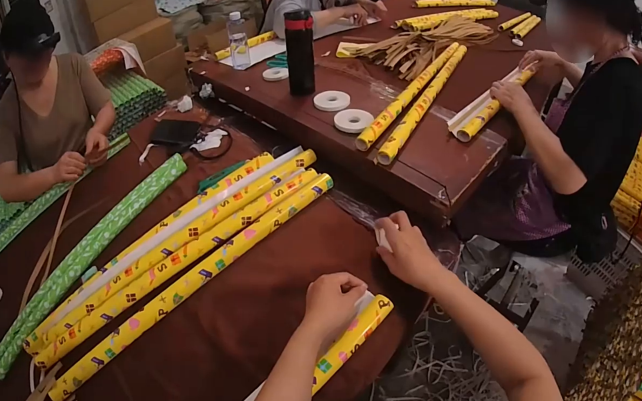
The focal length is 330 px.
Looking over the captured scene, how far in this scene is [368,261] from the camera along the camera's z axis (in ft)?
1.773

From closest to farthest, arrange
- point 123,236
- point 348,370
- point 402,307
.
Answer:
point 348,370 < point 402,307 < point 123,236

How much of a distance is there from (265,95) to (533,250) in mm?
846

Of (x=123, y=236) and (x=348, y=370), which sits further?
(x=123, y=236)

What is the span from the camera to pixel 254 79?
2.924 ft

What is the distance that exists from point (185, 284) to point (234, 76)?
2.113 feet

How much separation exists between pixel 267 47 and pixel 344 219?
73.7 cm

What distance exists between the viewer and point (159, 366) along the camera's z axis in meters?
0.415

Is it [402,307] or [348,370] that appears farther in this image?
[402,307]

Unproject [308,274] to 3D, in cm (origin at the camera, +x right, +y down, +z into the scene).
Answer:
(-2.2, 11.9, 52.9)

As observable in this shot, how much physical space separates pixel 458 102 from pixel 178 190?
70.9 cm

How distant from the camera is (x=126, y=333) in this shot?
1.467ft

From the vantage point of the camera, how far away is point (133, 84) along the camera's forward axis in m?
1.437

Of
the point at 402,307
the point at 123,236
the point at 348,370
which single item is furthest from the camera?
the point at 123,236

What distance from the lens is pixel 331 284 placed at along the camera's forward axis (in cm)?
46.2

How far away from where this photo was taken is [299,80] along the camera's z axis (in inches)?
29.75

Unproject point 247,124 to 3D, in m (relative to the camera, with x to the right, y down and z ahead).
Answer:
(-0.194, -0.202, 0.848)

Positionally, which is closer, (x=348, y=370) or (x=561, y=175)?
(x=348, y=370)

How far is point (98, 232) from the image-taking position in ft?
1.982

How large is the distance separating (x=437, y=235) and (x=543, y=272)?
48.4 centimetres

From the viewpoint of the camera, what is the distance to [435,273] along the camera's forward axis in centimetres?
43.3

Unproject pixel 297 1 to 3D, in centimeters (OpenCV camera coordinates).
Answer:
(-10.1, -73.4, 106.6)

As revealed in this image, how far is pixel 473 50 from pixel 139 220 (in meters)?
1.179
